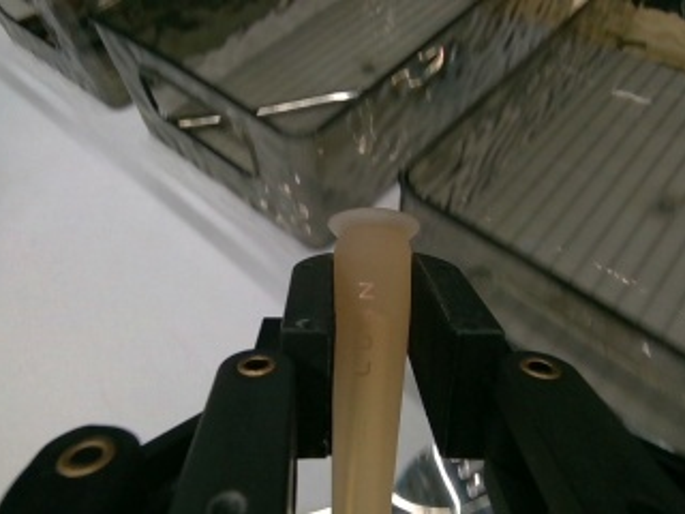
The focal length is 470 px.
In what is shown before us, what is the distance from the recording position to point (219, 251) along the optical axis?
0.761 ft

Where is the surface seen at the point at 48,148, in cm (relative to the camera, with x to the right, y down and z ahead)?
(-18.4, -6.8, 28.2)

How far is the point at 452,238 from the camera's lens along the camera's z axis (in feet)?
0.490

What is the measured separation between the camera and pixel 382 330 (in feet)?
0.282

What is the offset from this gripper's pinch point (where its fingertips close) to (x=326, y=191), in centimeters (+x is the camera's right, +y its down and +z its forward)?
(-1.1, -3.5, 8.7)

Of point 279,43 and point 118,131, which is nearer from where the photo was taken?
point 118,131

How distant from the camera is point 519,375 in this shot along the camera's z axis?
0.066 meters

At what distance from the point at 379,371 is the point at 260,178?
0.147m

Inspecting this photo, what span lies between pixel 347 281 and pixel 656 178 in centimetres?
22.5

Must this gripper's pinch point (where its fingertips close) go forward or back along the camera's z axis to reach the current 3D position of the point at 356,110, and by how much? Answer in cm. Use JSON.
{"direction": "forward", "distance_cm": 6.5}

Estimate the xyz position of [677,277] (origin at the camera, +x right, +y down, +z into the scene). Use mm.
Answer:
(148, 9, 210)

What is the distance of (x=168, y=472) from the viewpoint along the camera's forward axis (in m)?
0.062

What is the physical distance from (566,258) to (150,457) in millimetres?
205

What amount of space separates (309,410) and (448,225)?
8.9 centimetres

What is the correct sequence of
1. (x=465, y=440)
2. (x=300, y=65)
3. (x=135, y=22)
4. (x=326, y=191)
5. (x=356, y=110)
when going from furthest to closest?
(x=300, y=65) > (x=135, y=22) > (x=326, y=191) > (x=356, y=110) > (x=465, y=440)

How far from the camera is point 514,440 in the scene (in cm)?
6.2

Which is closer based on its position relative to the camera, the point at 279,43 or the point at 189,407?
the point at 189,407

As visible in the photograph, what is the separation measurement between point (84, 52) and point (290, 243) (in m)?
0.170

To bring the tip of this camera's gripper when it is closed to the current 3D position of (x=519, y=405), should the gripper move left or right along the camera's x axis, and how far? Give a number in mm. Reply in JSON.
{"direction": "right", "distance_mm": 19}

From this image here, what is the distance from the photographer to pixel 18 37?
331mm

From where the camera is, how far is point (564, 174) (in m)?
0.245

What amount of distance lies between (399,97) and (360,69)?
0.395ft

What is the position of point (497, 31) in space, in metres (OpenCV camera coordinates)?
(0.078, -0.113, 0.235)

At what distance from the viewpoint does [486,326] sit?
72 millimetres

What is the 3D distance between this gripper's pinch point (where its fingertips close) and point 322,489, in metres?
0.099

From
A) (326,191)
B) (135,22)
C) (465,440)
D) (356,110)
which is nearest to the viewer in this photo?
(465,440)

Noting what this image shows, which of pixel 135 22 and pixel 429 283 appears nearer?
pixel 429 283
